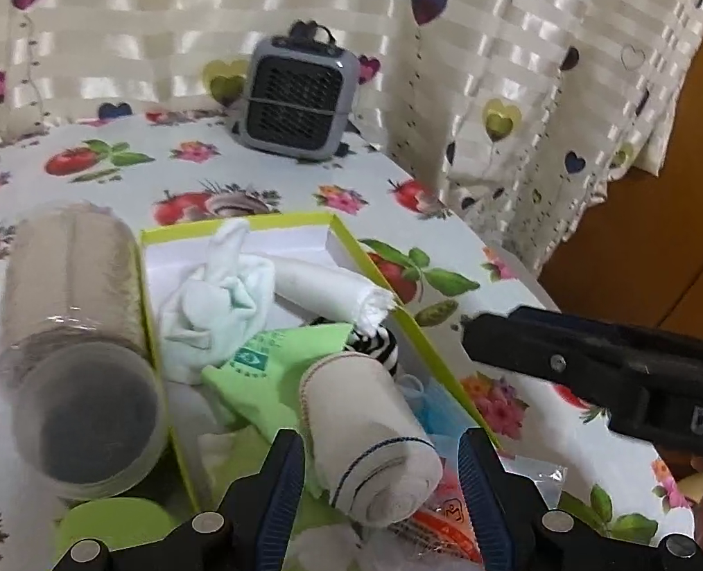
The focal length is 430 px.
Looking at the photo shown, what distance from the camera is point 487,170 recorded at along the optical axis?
2.279ft

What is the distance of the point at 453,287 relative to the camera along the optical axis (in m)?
0.355

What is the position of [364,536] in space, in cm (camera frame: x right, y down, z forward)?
(0.4, 10.7, 16.1)

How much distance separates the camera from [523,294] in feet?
1.196

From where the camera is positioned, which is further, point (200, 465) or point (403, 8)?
point (403, 8)

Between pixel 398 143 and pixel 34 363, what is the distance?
23.83 inches

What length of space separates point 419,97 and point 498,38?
148mm

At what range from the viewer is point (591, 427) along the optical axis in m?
0.273

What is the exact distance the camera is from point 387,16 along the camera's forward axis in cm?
52.7

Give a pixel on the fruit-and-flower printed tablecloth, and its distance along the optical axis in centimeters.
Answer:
(53,185), 33.9 centimeters

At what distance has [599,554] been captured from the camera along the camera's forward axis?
0.057 meters

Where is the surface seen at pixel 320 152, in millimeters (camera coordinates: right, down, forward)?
(-35, -149, 459)

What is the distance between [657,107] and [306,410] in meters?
0.918

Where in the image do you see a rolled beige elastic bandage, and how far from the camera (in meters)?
(372, 448), 0.147 meters

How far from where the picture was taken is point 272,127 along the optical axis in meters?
0.438

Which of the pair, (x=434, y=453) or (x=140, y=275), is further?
(x=140, y=275)

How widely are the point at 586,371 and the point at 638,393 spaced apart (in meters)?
0.026

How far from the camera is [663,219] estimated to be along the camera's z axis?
750 millimetres

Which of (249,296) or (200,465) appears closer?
(200,465)
